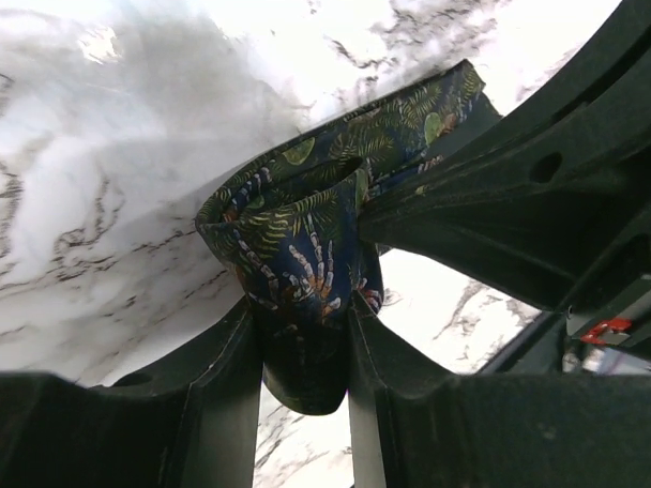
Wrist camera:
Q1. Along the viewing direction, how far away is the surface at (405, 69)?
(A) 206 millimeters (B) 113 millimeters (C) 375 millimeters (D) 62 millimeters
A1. A

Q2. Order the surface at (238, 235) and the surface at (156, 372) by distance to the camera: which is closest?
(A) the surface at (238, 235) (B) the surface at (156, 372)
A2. B

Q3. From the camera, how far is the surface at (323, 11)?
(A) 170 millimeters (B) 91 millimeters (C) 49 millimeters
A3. A

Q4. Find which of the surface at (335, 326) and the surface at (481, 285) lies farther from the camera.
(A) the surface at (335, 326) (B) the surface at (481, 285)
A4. B

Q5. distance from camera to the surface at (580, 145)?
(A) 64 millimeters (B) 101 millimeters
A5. B

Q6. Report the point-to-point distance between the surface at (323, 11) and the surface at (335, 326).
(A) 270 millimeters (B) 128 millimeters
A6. B

